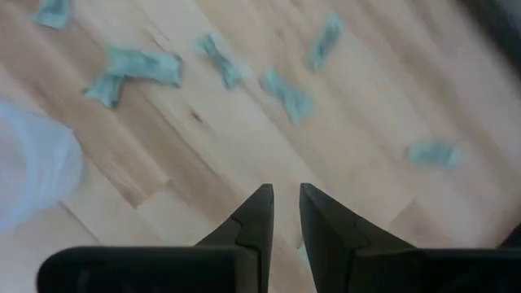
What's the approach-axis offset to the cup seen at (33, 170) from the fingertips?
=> 2.1 inches.
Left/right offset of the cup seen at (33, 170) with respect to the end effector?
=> Left: 6.1 inches.
